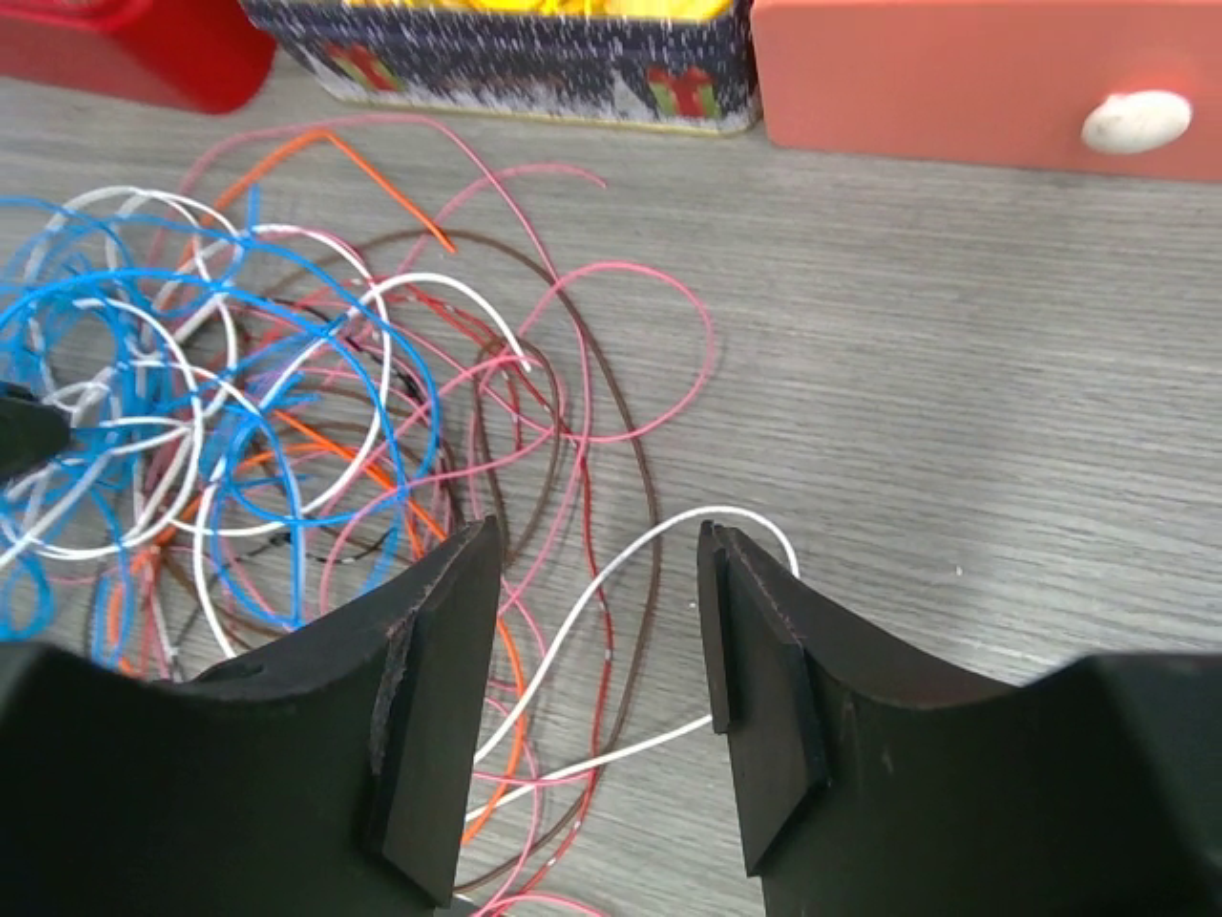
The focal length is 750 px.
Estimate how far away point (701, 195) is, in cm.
23.9
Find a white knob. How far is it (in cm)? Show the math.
Position in the image: (1135, 123)
Edges: (1133, 94), (1140, 151)
Span in pixels = sqrt((1140 - 1133)^2 + (151 - 94)^2) = 57 px
Actual span: about 1.4 cm
Depth = focal length * actual span / span in pixels = 750 * 1.4 / 57 = 18.4 cm
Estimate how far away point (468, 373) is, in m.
0.23
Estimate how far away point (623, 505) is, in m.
0.23
